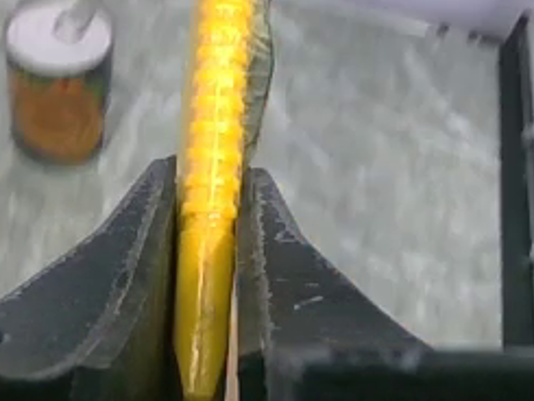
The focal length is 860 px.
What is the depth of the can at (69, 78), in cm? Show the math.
Actual size ≈ 6.6 cm
Edges: (9, 78), (110, 78)
Apparent size = 110 − 9 = 101 px
Distance from the camera = focal length × actual size / apparent size = 860 × 6.6 / 101 = 56.2 cm
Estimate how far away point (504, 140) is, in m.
0.725
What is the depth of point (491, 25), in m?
0.852
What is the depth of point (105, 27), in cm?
59.0
